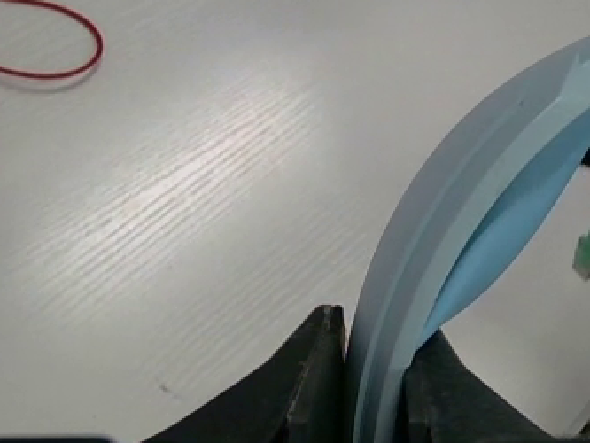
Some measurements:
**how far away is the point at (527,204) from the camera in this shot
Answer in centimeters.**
12 centimeters

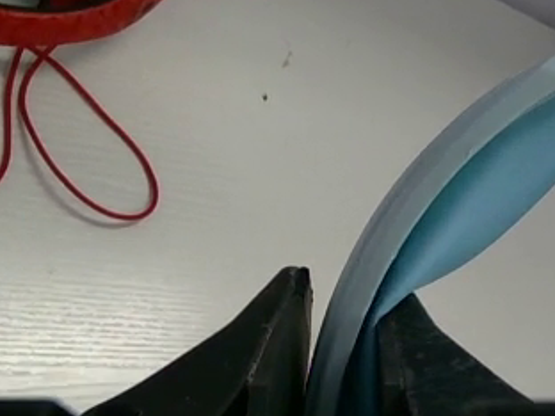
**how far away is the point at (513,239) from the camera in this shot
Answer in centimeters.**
59 centimeters

